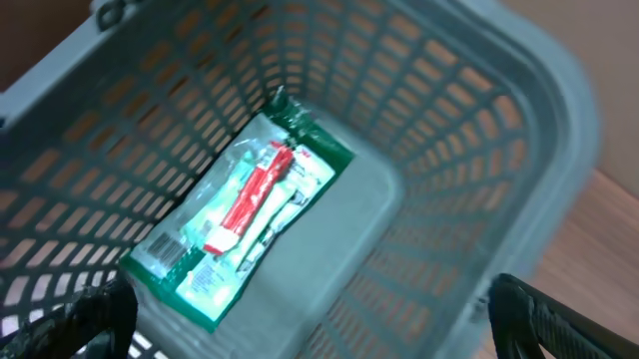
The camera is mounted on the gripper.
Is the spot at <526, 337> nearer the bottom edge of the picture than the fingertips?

yes

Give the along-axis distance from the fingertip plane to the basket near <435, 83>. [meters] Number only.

0.215

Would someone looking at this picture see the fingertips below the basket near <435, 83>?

yes

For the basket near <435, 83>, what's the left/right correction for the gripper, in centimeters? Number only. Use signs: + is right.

+9.9

